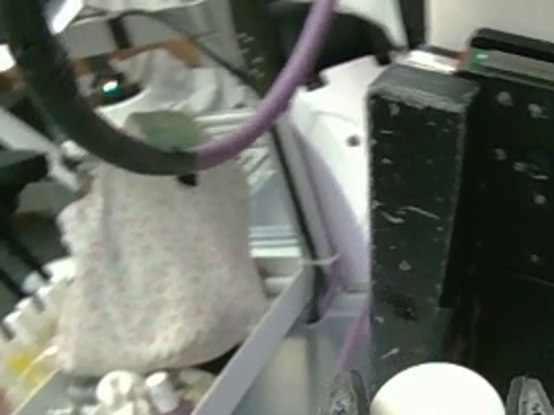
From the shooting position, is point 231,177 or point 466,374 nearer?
point 466,374

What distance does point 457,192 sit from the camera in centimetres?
16.4

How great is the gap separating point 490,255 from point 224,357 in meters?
0.631

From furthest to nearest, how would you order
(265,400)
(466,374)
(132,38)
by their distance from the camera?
1. (132,38)
2. (265,400)
3. (466,374)

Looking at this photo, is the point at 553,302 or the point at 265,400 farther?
the point at 265,400

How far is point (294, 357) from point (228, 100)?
26.1cm

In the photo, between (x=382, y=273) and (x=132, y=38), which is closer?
(x=382, y=273)

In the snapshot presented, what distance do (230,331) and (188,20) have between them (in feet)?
0.906

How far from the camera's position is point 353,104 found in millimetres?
505

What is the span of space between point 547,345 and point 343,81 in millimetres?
338

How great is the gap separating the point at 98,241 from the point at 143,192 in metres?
0.056

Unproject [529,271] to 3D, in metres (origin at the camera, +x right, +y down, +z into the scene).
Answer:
(0.056, 0.014, 0.182)

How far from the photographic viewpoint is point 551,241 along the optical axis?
175 mm

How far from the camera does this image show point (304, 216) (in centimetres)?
88.2

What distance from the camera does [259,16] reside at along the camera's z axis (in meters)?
0.503

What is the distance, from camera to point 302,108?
0.520 metres

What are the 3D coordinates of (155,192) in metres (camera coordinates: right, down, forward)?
(-0.100, -0.011, 0.781)

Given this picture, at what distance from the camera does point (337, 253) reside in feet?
2.913

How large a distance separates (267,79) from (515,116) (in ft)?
1.188

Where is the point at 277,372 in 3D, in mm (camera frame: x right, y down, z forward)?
(2, 154, 798)

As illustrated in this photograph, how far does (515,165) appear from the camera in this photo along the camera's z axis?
0.170 meters

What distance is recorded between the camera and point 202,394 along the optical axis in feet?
2.482

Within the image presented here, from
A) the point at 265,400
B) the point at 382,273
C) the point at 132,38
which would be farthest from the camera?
the point at 132,38
